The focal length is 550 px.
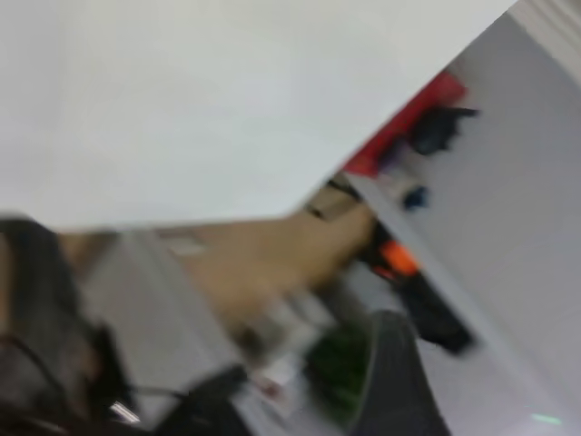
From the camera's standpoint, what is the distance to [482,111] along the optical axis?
150.1 centimetres

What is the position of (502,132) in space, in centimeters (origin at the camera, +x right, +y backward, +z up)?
(54.6, -148.6, 24.6)

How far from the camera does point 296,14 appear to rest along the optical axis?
17.12 inches

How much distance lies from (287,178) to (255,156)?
0.353 feet

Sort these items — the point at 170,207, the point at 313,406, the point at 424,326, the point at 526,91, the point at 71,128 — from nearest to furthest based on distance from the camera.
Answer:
1. the point at 71,128
2. the point at 170,207
3. the point at 526,91
4. the point at 424,326
5. the point at 313,406

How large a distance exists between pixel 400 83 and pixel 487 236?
0.986m

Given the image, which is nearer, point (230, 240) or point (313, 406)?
point (230, 240)

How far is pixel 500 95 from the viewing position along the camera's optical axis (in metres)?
1.474

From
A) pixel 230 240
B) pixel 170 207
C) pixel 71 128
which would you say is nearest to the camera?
pixel 71 128

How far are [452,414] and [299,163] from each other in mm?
6299

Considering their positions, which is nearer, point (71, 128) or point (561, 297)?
point (71, 128)

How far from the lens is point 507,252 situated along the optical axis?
151.6cm

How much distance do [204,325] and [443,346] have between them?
2712 mm

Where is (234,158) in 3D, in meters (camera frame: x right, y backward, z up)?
(-0.064, -0.573, 0.068)

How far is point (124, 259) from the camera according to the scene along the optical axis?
174.6 cm

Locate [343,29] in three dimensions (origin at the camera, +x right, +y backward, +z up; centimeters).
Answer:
(4.1, -49.1, 17.2)

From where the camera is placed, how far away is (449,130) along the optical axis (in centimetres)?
146.4

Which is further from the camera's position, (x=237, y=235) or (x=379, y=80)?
(x=237, y=235)

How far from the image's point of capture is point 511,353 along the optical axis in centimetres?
153.5

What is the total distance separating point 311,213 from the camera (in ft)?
13.275

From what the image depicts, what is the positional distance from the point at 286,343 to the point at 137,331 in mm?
3608

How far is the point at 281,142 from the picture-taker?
60.3 cm

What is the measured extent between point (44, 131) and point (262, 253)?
370.8 centimetres
